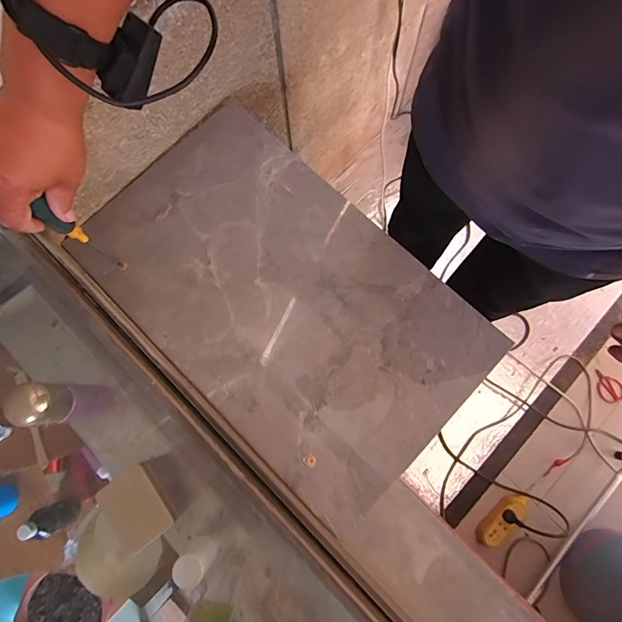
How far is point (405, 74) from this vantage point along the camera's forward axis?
3.762 ft

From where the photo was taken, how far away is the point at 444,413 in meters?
0.53

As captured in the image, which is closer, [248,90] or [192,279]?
[192,279]

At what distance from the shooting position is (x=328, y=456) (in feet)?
1.71

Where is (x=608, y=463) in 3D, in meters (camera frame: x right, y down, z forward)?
(0.855, 0.440, 1.092)

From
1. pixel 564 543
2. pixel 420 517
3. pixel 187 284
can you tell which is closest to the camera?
pixel 420 517

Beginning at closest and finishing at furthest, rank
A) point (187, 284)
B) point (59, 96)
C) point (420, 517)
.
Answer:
point (59, 96)
point (420, 517)
point (187, 284)

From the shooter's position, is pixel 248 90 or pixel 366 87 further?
pixel 366 87

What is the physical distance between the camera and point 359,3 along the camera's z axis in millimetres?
754

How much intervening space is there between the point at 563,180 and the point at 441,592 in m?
0.51

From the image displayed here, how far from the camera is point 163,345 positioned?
548mm

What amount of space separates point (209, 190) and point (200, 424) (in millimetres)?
362

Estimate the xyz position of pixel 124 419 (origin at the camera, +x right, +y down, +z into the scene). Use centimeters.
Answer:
(-26.6, 15.5, 54.1)

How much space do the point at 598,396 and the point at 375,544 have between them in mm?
1007

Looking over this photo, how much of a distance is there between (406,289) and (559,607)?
1142 millimetres

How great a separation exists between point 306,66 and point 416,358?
62.7 cm

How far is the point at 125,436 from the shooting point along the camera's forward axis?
53.2cm

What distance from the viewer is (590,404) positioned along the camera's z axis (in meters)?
1.13

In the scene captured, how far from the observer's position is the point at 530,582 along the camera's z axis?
3.220 ft

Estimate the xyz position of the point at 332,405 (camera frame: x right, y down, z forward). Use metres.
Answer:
(0.031, 0.133, 0.535)

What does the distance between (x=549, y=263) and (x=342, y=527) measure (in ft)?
1.46

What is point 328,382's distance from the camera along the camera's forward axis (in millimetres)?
543

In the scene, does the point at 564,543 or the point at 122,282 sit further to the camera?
the point at 564,543
